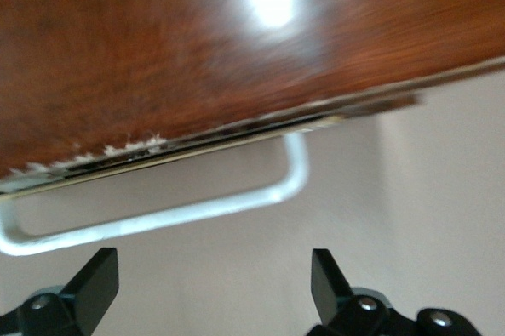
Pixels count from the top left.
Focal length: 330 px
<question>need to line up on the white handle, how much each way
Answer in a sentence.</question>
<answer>Move the gripper 107 mm left and 13 mm up.</answer>
